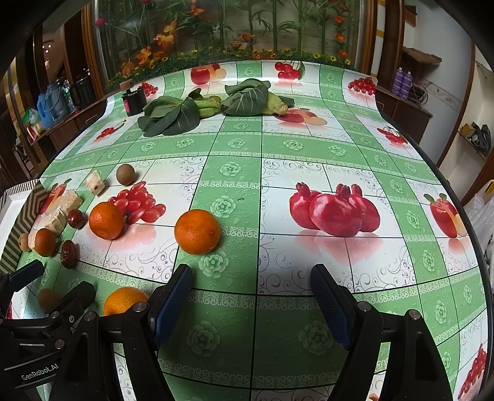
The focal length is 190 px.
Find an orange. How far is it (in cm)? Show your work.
Location: (198, 231)
Opposite edges: (174, 231), (220, 231)
Size in pixels = 220 − 174 = 46 px
Actual size ≈ 3.0 cm
Depth = focal length × actual size / size in pixels = 190 × 3.0 / 46 = 12.4 cm
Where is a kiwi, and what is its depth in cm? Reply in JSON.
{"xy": [126, 174], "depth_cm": 16.6}
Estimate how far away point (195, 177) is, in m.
0.181
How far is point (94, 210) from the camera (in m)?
0.120
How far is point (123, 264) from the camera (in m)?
0.125
